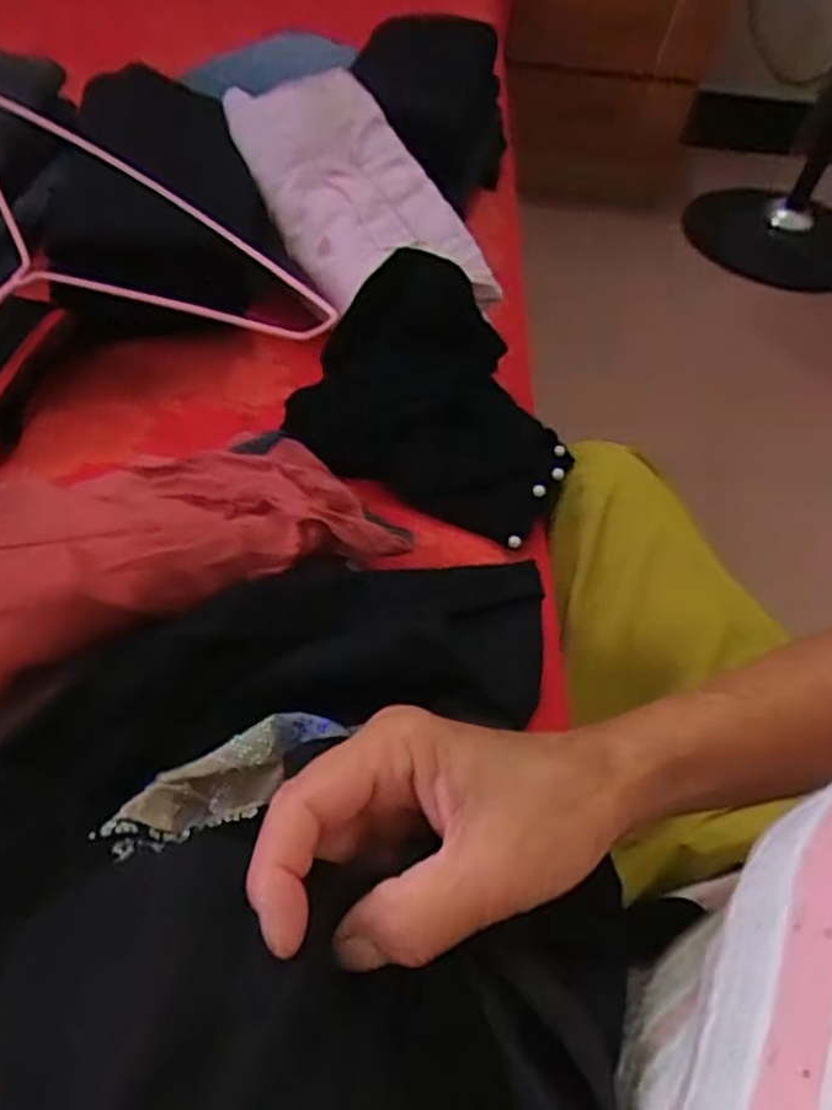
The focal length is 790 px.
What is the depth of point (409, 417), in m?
0.544
